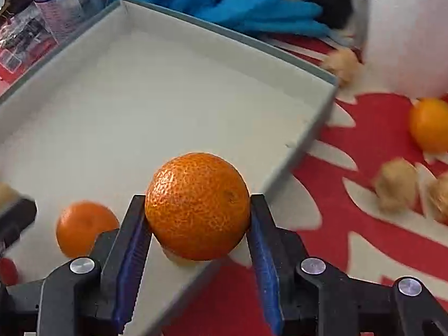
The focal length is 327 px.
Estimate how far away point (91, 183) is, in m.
0.201
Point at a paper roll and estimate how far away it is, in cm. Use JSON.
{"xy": [420, 13], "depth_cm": 15.1}
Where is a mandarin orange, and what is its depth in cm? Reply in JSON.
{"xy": [197, 206], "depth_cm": 9.5}
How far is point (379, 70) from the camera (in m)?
0.205
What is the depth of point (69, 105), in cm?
24.9
